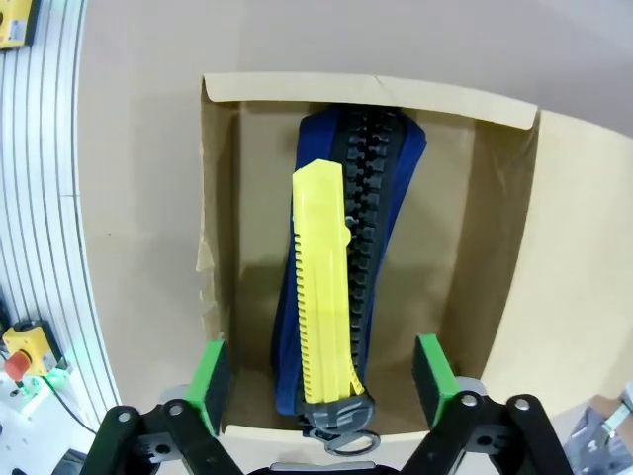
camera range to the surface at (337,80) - 16.0 centimeters.
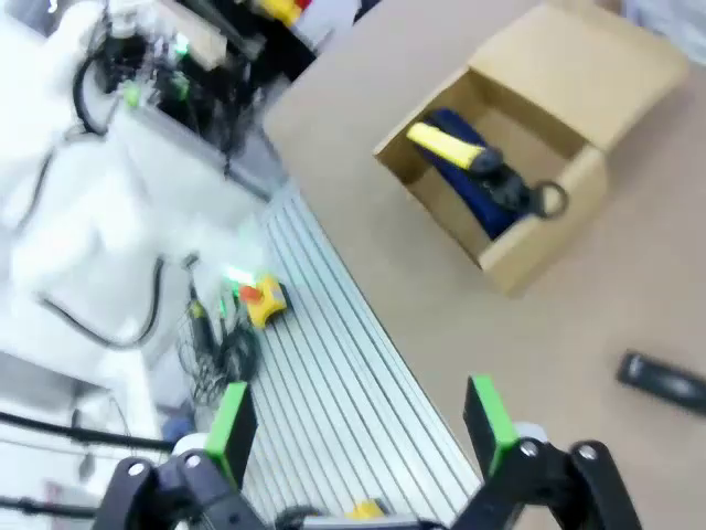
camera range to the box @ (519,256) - 39.6 centimeters.
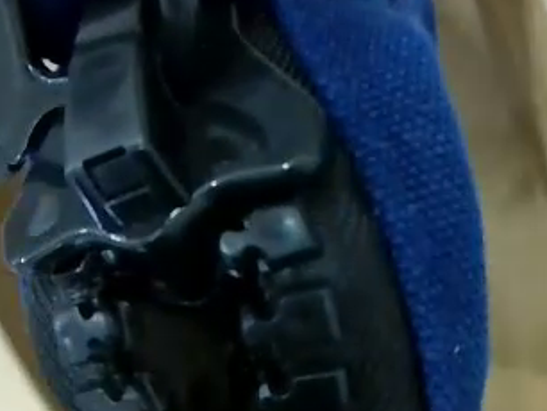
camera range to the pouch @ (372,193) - 5.9 centimeters.
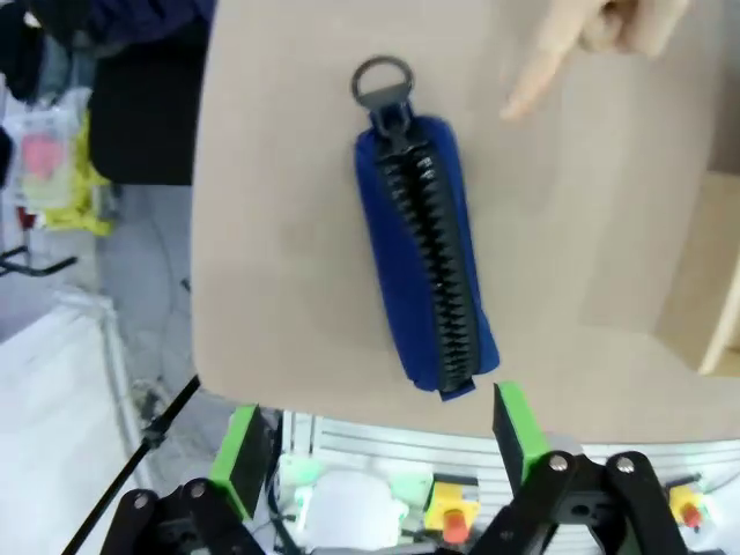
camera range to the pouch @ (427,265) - 26.4 centimeters.
